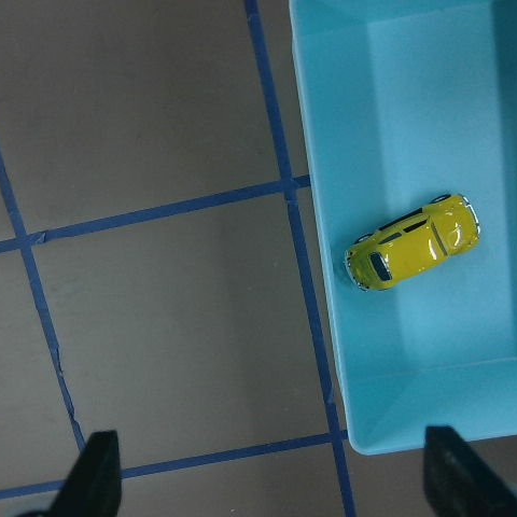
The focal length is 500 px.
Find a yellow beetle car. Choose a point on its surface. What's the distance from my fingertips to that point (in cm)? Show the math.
Where the fingertips would meet: pixel (268, 438), depth: about 16.0 cm
Yellow beetle car: pixel (415, 242), depth: about 39.9 cm
Ahead = object depth - fingertip depth = 39.9 - 16.0 = 23.9 cm
Right of the fingertips: about 13.4 cm
Down from the fingertips: about -7.0 cm
Straight-line distance = sqrt(ahead^2 + right^2 + down^2) = sqrt(23.9^2 + 13.4^2 + (-7.0)^2) = 28.3 cm
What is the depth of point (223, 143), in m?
0.42
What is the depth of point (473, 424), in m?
0.37
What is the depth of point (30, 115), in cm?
42.2
